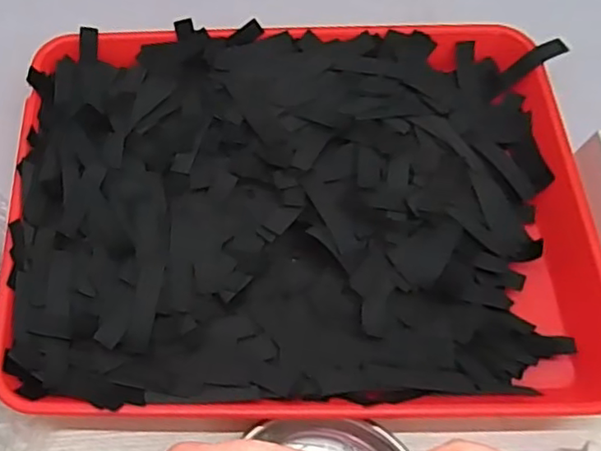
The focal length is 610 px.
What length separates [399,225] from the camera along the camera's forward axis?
442mm

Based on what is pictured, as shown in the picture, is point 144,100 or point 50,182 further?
point 144,100

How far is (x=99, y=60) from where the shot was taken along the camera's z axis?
0.474m

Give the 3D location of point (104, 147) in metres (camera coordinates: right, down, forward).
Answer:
(-0.151, -0.059, 0.443)

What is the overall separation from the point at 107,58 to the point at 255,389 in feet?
0.942

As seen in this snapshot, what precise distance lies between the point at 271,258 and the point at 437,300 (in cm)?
11.4

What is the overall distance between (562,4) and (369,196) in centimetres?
29.4

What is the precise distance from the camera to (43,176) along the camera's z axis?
42.1cm

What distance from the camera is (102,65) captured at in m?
0.475

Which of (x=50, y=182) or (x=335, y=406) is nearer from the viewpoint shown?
(x=335, y=406)

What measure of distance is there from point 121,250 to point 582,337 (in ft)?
1.017

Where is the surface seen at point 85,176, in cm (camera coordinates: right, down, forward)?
(-16.1, -3.7, 43.3)

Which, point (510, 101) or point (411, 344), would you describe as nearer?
point (411, 344)

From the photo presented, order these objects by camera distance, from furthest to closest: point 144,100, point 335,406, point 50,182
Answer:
1. point 144,100
2. point 50,182
3. point 335,406

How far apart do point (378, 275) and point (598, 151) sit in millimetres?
190

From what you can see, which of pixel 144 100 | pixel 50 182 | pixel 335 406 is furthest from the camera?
pixel 144 100

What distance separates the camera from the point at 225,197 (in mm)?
430

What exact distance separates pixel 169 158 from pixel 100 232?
0.249ft

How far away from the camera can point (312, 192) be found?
43.3 cm

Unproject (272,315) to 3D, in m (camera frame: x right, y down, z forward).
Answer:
(-0.022, 0.060, 0.412)

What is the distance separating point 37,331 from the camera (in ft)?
1.240

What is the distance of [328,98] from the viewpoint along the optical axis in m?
0.472

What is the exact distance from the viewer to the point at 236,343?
40.0 cm
